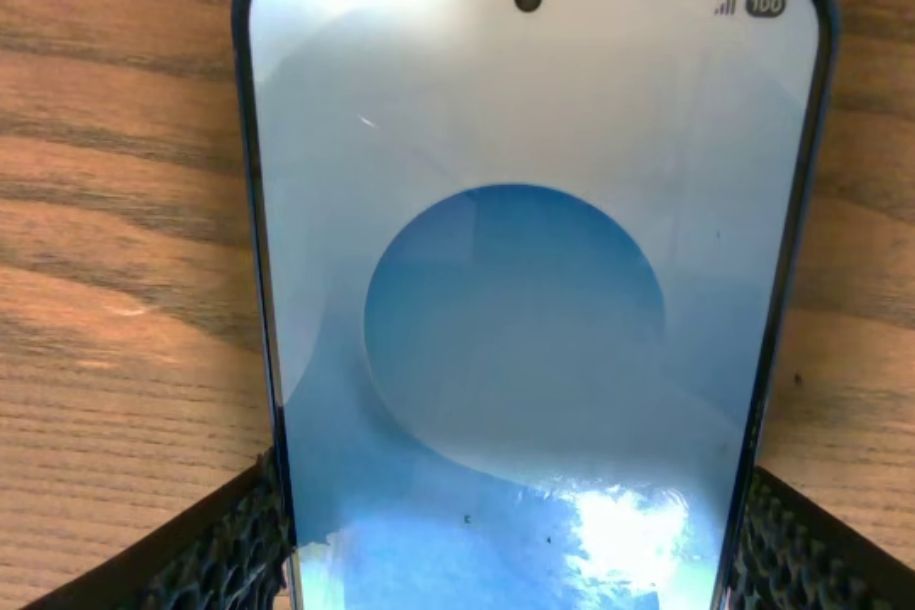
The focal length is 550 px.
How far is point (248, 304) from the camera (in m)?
0.09
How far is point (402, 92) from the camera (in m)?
0.07
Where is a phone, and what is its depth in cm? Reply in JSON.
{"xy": [531, 158], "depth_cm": 7.1}
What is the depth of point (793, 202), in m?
0.07
